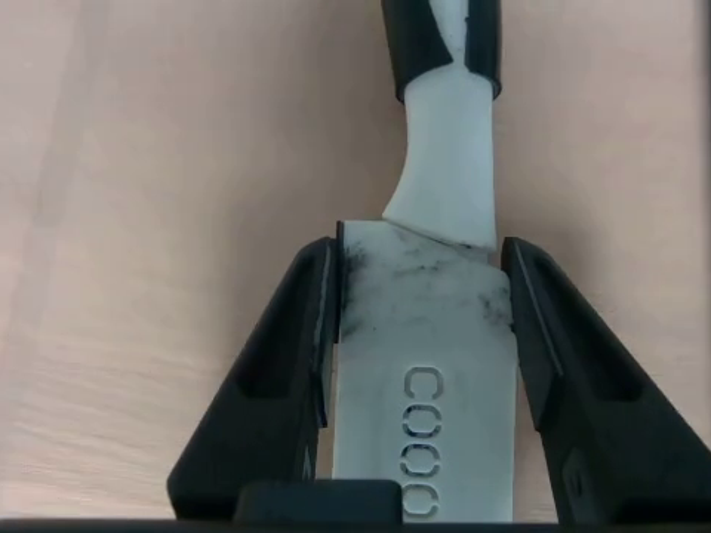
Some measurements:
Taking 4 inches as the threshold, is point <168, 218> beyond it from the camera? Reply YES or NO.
YES

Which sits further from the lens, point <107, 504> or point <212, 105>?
point <212, 105>

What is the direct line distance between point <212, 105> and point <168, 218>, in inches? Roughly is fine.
2 inches

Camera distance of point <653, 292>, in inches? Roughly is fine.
6 inches

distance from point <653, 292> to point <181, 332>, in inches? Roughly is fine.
6 inches

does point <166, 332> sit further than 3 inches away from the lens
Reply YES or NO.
YES

